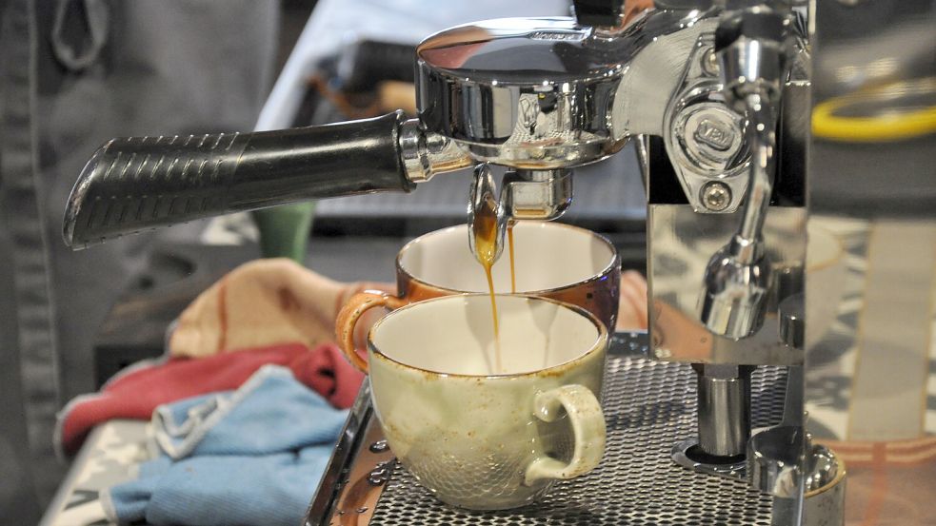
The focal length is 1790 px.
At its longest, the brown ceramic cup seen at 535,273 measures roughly 11.5 cm.
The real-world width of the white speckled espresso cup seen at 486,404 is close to 8.2 cm.
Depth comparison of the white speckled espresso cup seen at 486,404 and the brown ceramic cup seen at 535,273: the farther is the brown ceramic cup.
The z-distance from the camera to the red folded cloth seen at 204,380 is 86.5 cm.
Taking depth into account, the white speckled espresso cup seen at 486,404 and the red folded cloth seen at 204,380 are 30.0 cm apart.
